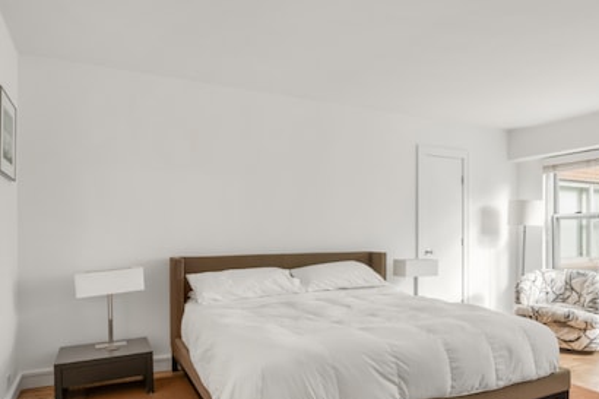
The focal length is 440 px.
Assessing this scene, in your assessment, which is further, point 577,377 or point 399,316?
point 577,377

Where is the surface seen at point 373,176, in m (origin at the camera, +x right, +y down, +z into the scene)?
(0.82, -0.25, 4.88)

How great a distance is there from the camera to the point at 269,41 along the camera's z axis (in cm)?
320

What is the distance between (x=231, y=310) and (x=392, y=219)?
246cm

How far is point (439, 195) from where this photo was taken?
528 cm

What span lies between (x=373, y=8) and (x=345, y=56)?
755mm

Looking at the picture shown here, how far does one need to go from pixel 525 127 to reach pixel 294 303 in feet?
13.4

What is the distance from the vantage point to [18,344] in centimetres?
334

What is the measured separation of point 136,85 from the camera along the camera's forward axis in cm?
385

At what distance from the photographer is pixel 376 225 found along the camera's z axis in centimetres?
485

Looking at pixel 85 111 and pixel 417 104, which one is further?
pixel 417 104

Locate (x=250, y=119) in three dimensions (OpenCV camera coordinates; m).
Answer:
(-0.46, -0.76, 4.29)

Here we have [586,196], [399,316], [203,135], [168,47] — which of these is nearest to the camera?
[399,316]

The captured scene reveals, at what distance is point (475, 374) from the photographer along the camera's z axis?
2.32 metres

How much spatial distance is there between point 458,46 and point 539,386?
2346mm

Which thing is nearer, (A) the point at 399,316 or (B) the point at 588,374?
(A) the point at 399,316

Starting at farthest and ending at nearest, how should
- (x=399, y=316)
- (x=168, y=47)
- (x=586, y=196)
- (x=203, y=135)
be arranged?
(x=586, y=196) → (x=203, y=135) → (x=168, y=47) → (x=399, y=316)

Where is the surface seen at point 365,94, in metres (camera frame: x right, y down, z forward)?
(0.66, -1.02, 4.39)

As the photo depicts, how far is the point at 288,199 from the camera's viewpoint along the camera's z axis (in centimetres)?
440

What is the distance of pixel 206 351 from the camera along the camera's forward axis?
98.3 inches

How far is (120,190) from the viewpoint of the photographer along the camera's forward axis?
373 centimetres

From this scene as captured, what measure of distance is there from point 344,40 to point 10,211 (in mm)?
2602

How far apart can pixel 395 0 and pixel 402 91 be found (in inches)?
67.8
